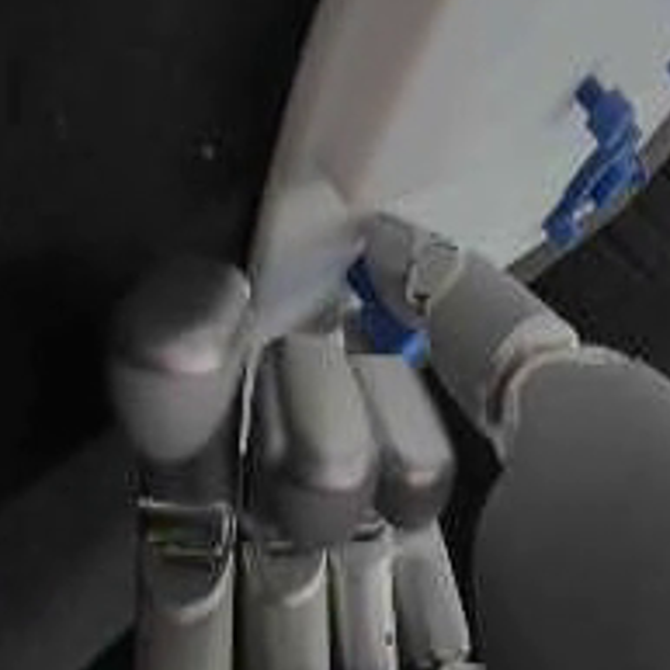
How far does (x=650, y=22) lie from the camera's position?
0.114m

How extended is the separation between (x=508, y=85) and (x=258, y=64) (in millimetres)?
52

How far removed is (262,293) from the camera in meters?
0.118

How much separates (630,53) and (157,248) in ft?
0.482

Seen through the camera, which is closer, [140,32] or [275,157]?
[140,32]

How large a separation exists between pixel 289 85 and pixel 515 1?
4.3cm

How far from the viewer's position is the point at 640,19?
0.352 feet

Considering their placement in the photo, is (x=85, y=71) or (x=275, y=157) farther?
(x=275, y=157)

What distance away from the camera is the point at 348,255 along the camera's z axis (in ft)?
0.436

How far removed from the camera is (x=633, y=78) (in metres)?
0.151

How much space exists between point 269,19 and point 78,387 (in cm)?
7.0

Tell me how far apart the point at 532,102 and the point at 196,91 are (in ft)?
0.268

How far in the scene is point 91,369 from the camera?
0.098m

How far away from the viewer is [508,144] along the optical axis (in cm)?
12.0

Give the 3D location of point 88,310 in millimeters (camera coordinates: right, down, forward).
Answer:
(-48, -5, 87)

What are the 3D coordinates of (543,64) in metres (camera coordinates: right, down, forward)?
(0.045, -0.052, 0.094)

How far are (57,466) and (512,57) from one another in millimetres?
126

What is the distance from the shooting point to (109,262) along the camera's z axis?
8.4cm

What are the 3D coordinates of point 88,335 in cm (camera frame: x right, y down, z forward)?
(-5.0, -0.1, 9.1)

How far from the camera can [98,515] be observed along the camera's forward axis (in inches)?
5.41

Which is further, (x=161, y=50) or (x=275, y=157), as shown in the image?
(x=275, y=157)
